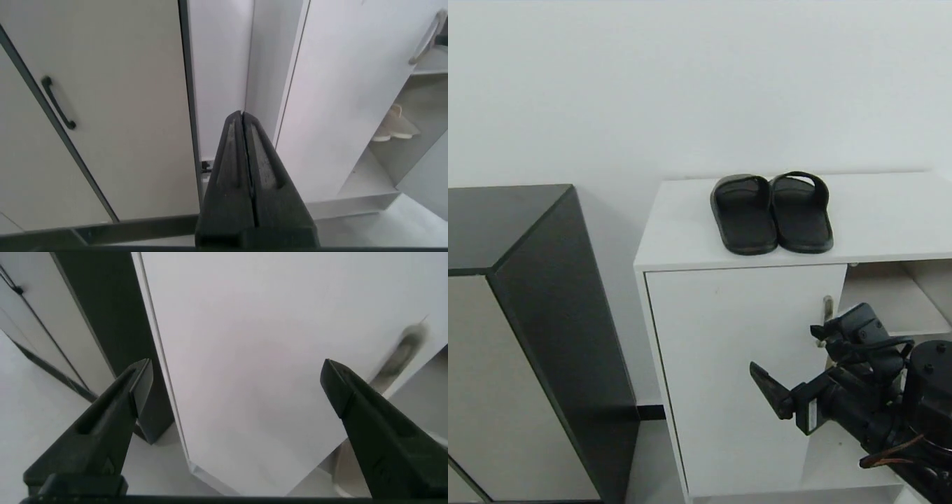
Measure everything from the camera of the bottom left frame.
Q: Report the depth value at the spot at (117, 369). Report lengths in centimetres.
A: About 57.7 centimetres.
